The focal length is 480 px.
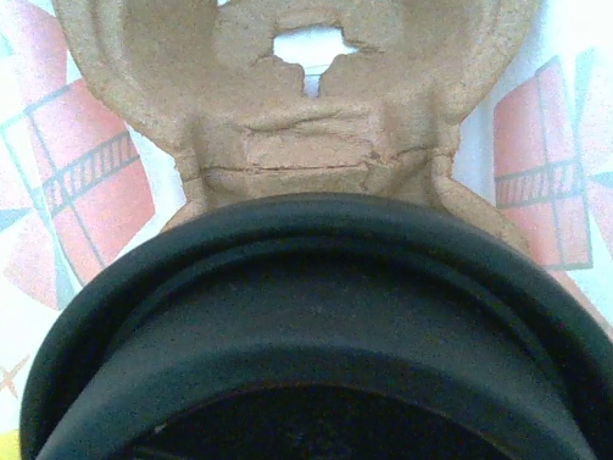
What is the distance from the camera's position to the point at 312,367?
0.181ft

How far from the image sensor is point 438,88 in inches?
4.45

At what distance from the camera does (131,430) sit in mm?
57

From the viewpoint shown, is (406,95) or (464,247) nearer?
(464,247)

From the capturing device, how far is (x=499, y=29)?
109mm

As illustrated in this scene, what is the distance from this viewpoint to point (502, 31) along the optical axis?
0.109 meters

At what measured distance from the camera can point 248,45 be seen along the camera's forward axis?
13.2 centimetres

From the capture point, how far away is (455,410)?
5.4cm

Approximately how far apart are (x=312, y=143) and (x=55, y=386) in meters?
0.078

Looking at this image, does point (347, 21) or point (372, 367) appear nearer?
point (372, 367)

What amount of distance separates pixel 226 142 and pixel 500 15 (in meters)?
0.070

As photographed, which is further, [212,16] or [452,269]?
[212,16]

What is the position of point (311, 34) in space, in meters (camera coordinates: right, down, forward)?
(0.001, -0.053, 0.132)

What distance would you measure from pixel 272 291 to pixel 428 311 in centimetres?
2.1

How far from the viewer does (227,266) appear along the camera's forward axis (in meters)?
0.072

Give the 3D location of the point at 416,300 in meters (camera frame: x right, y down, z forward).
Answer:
(0.015, 0.010, 0.066)

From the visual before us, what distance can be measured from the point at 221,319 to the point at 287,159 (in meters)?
0.066

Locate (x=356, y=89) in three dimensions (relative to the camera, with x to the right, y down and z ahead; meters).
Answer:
(0.013, -0.035, 0.123)

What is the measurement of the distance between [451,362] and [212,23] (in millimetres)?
112

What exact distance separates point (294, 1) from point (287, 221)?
0.086m

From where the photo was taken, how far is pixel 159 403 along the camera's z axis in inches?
2.23
